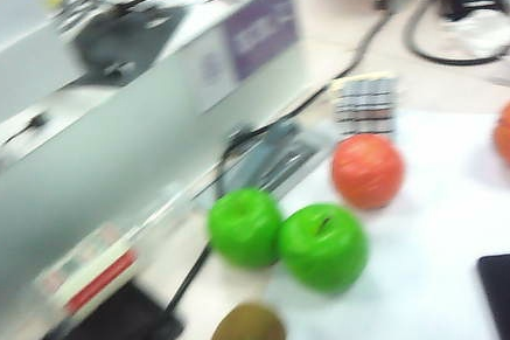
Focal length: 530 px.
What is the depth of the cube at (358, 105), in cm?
58.0
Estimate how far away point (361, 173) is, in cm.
51.2
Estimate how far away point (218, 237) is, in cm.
50.5
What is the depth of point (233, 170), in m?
0.609
